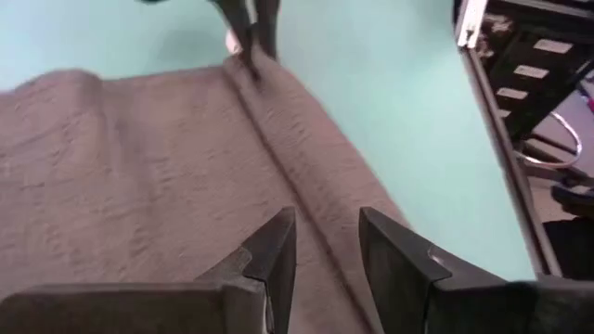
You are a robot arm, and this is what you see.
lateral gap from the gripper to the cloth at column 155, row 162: left by 10.7 cm
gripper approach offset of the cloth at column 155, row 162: 9.4 cm
